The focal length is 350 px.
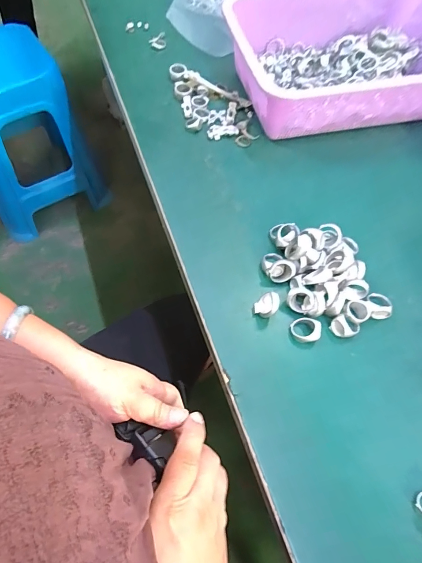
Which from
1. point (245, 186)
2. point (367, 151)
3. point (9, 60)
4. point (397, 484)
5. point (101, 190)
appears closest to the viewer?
point (397, 484)

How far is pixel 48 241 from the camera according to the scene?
1.23 meters

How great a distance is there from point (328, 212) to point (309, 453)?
0.28 meters

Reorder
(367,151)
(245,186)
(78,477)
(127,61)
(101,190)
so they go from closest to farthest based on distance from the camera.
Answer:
1. (78,477)
2. (245,186)
3. (367,151)
4. (127,61)
5. (101,190)

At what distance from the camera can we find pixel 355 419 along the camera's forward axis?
0.32 meters

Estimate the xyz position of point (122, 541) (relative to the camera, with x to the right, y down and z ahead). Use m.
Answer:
(-0.042, 0.121, 0.142)

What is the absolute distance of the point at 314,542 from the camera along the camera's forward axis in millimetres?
265

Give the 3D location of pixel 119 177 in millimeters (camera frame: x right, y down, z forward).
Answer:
(-359, -372, 1325)

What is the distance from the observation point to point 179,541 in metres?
0.21

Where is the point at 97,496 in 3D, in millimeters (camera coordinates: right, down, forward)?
(-53, 100, 143)

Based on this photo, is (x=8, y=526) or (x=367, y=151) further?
(x=367, y=151)

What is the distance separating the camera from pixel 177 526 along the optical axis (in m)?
0.21

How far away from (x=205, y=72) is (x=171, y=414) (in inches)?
20.58

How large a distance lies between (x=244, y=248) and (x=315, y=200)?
0.362 feet

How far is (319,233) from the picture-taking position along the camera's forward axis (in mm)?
389

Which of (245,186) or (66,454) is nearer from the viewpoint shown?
(66,454)

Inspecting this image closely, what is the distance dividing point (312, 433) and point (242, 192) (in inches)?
11.27

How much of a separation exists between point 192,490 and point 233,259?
25.3cm

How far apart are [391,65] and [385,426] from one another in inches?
17.82

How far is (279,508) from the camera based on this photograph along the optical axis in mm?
278

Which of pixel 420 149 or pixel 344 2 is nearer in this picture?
pixel 420 149

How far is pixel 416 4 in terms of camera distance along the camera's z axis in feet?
1.98

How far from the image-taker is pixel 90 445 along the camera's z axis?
156mm
